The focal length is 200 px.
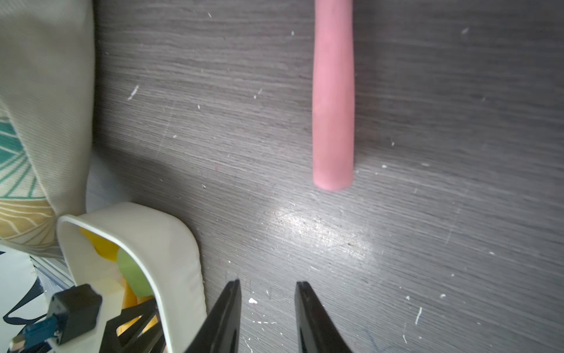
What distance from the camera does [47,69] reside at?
15.9cm

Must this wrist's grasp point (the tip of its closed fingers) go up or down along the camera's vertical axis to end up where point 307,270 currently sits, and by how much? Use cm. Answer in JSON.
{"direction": "down", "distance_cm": 2.9}

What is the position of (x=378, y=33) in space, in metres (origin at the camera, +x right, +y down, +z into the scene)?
(0.059, -0.075, 0.111)

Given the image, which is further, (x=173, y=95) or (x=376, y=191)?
(x=173, y=95)

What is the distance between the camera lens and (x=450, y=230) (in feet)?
0.411

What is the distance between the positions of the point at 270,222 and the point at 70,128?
0.667 feet

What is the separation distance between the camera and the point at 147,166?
0.749ft

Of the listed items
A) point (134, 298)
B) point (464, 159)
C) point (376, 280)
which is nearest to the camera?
point (464, 159)

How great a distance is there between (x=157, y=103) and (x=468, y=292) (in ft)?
0.942

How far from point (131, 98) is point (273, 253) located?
20.7 centimetres

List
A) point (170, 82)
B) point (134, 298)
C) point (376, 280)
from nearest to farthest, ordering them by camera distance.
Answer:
point (376, 280)
point (170, 82)
point (134, 298)

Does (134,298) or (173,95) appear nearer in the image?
(173,95)

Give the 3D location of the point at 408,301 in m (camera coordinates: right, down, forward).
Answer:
(0.103, 0.088, 0.150)

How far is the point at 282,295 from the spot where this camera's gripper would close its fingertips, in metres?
0.124

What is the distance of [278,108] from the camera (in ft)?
0.479

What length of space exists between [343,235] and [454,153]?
85mm

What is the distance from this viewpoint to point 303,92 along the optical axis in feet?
0.444

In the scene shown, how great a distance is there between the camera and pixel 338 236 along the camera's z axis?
6.21 inches

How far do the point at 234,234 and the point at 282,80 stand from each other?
14.2 cm

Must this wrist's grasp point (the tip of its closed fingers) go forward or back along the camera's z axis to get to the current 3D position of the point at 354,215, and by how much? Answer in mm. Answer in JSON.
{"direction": "forward", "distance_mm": 52}

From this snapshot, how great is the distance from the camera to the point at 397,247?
0.142 m

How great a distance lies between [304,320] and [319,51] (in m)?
0.113

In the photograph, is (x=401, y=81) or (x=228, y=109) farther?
(x=228, y=109)

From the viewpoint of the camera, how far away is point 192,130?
185 mm

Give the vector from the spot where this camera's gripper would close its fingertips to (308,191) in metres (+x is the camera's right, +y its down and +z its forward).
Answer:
(0.026, -0.040, 0.061)

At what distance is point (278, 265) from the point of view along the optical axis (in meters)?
0.193

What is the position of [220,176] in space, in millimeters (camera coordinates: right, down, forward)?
(-51, -1, 188)
